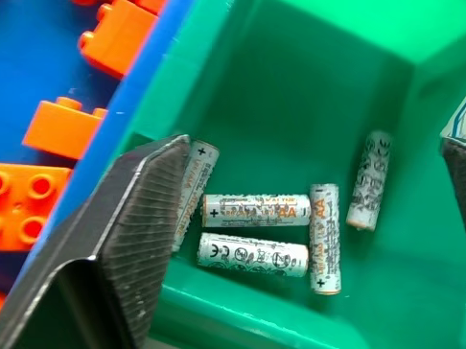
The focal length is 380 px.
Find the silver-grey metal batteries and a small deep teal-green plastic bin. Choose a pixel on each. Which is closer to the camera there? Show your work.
Silver-grey metal batteries: at (256, 210), depth ~ 16.8 cm
Small deep teal-green plastic bin: at (369, 12), depth ~ 19.1 cm
Comparison: 16.8 < 19.1
Closer to the camera: silver-grey metal batteries
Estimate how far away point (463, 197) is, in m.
0.09
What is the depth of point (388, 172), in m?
0.19
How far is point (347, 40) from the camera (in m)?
0.21
